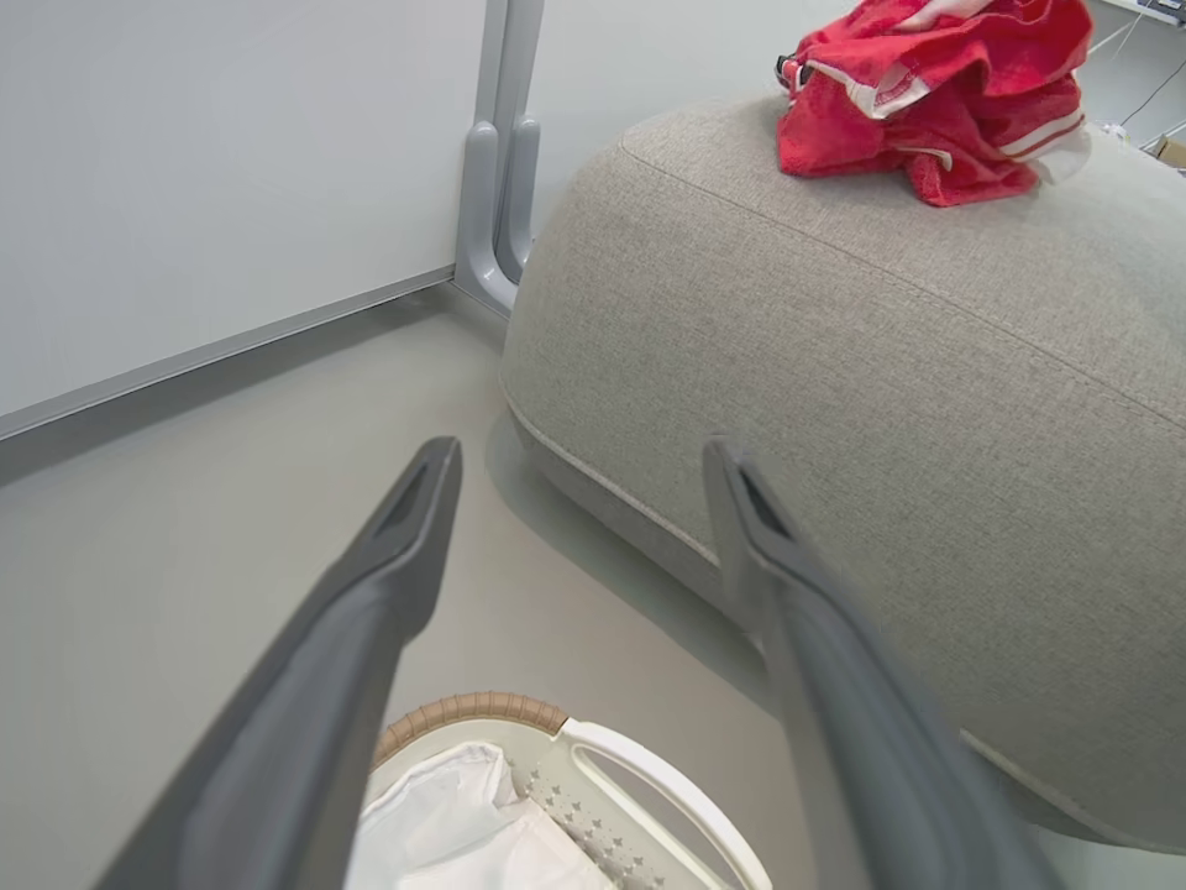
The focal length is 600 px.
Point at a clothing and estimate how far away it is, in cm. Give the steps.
Pixel: (924, 110)
Edges: (790, 103), (1080, 103)
Span in pixels = 1080 - 790 = 290 px
Physical span ≈ 15.1 cm
Depth = focal length · physical span / span in pixels = 600 · 15.1 / 290 = 31.2 cm
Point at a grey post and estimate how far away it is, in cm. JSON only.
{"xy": [498, 186], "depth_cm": 68.8}
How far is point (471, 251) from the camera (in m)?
0.69
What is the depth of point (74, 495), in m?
0.47
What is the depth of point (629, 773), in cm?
26.4
